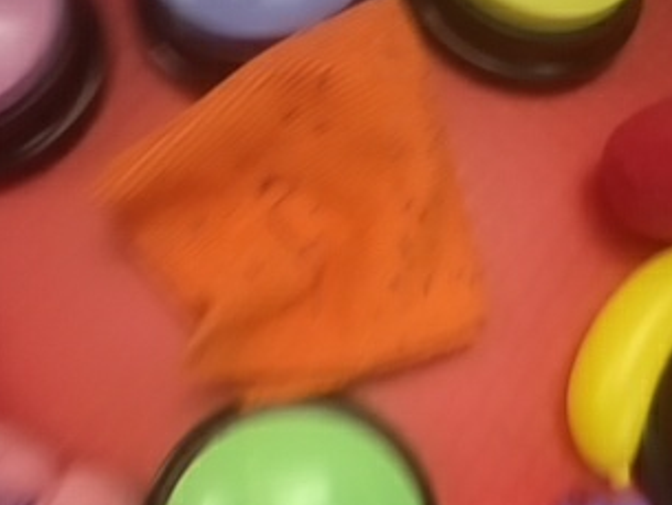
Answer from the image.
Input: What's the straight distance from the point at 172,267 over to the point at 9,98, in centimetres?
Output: around 6.7cm
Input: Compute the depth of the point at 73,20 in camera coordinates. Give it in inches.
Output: around 9.3in
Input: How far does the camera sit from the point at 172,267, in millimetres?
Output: around 223mm
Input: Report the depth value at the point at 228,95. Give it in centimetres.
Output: around 21.2cm
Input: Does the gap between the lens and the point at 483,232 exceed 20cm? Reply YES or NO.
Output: YES
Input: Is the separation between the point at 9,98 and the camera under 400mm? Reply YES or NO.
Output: YES
